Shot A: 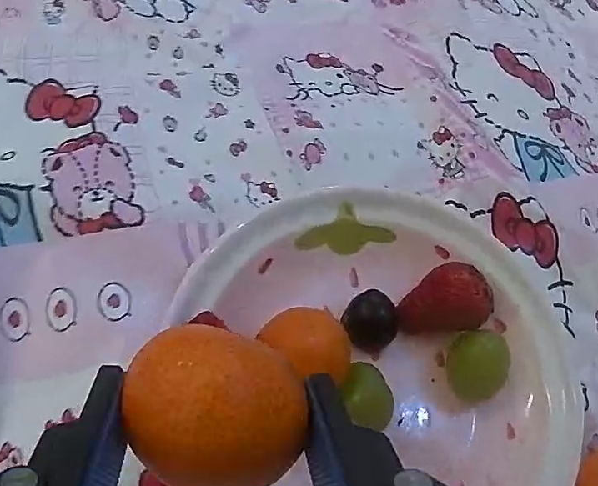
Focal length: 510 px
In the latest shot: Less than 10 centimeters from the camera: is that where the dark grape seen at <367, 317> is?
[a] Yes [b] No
[b]
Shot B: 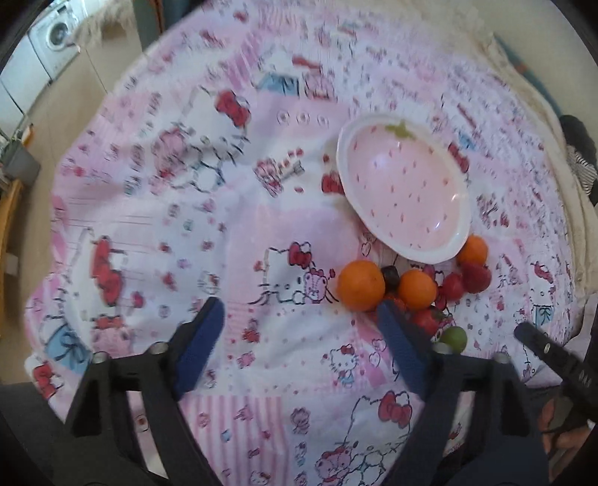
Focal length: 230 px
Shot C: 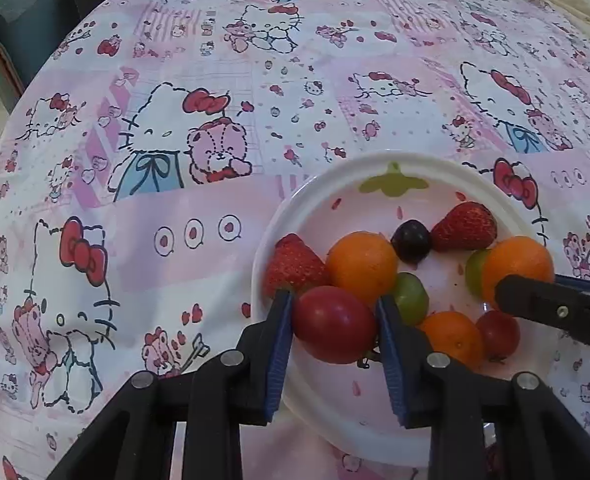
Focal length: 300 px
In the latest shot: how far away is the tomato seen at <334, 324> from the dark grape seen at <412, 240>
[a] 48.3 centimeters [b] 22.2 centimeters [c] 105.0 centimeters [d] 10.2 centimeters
[d]
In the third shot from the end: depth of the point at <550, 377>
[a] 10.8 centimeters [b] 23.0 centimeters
[b]
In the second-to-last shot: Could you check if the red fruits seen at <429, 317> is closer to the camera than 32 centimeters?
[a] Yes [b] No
[a]
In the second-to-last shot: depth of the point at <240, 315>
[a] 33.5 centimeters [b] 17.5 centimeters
[b]
